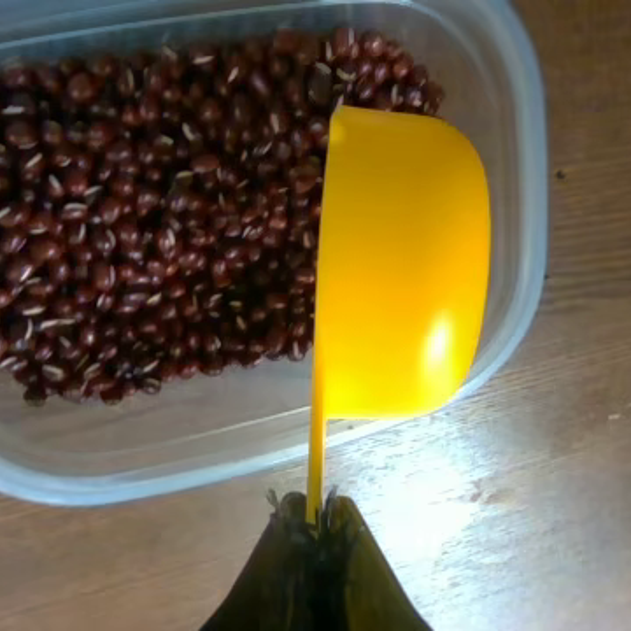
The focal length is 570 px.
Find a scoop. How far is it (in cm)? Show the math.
Pixel: (405, 191)
Endpoints: (316, 313), (481, 323)
Size in the image = sqrt((481 - 316)^2 + (323 - 313)^2) = 165 px
True size: about 3.0 cm
Distance from the camera = focal length * true size / size in the image = 570 * 3.0 / 165 = 10.4 cm
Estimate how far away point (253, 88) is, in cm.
15.3
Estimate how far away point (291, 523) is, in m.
0.080
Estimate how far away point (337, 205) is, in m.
0.096
